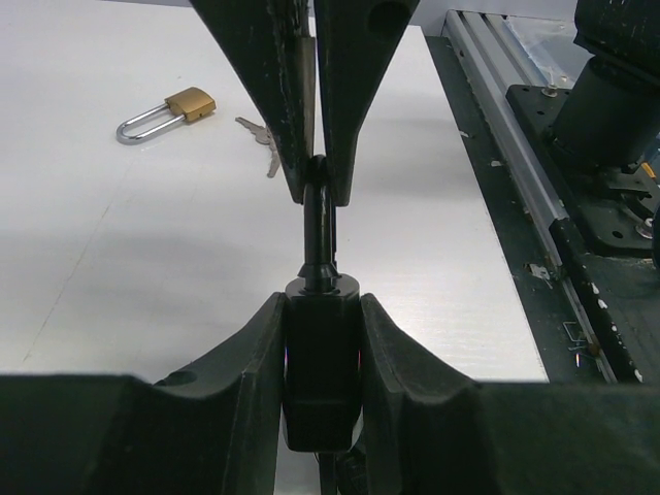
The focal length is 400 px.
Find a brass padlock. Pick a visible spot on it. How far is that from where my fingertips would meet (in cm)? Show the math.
Where the fingertips would meet: pixel (322, 303), depth ≈ 14.9 cm
Brass padlock: pixel (191, 103), depth ≈ 30.1 cm
Forward = object depth − fingertip depth = 30.1 − 14.9 = 15.2 cm
Right of the fingertips ≈ -10.3 cm
Down from the fingertips ≈ -13.2 cm
Straight-line distance = √(forward² + right² + down²) = √(15.2² + (-10.3)² + (-13.2)²) = 22.6 cm
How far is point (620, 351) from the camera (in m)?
0.202
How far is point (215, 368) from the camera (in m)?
0.082
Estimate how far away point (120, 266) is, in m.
0.211
